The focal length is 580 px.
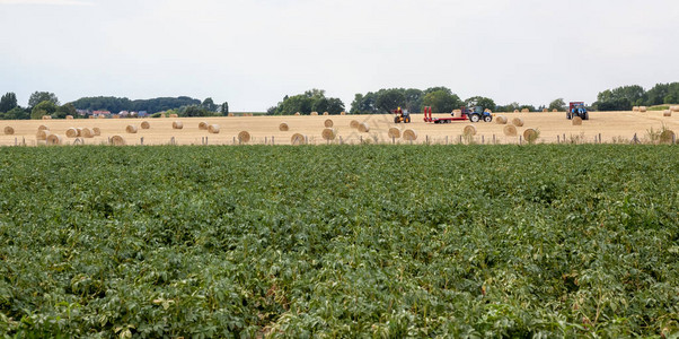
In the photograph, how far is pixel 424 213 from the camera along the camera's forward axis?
1287cm

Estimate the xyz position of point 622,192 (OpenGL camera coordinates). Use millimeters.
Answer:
(7146, -585, -14633)

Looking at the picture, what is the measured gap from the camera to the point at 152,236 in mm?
11125

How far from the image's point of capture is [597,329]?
6.26 m

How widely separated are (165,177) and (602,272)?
48.0ft

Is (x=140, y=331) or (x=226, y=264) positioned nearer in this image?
(x=140, y=331)

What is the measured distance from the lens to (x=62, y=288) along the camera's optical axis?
7.16 m

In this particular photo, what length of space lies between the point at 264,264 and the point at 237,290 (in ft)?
3.25

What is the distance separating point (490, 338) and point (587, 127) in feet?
166

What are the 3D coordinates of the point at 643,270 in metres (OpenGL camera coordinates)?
(4.86, -1.61, -9.25)

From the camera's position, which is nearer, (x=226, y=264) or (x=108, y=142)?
(x=226, y=264)

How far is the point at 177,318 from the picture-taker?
6.84 metres

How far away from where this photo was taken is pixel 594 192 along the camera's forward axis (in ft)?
51.3

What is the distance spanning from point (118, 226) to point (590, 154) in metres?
20.6

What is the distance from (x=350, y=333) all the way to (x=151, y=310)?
7.71 ft

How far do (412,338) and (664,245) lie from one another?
6.20m

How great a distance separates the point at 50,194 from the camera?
587 inches

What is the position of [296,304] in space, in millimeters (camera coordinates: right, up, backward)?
(-517, -1603, -6883)

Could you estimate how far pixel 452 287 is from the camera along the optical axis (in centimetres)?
851

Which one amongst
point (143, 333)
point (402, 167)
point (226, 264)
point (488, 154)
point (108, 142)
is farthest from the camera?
point (108, 142)

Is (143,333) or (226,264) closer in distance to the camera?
(143,333)

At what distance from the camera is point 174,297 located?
7062 millimetres

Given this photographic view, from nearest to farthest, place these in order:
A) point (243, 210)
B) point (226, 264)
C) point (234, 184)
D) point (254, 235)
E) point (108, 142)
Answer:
point (226, 264) < point (254, 235) < point (243, 210) < point (234, 184) < point (108, 142)
